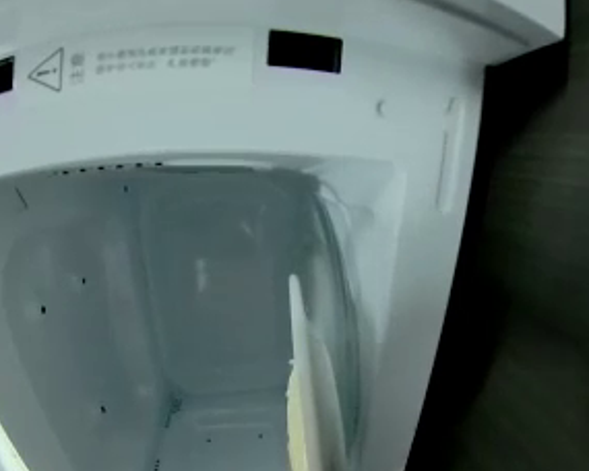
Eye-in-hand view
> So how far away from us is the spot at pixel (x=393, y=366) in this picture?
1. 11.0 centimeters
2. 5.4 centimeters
1
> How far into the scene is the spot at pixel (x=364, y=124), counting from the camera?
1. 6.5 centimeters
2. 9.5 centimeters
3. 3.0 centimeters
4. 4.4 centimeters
2
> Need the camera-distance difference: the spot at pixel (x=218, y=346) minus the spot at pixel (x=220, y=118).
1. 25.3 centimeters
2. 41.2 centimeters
1
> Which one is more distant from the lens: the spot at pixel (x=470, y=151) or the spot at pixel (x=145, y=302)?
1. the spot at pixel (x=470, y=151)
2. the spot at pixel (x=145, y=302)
2
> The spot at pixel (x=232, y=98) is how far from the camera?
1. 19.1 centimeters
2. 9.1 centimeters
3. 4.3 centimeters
2
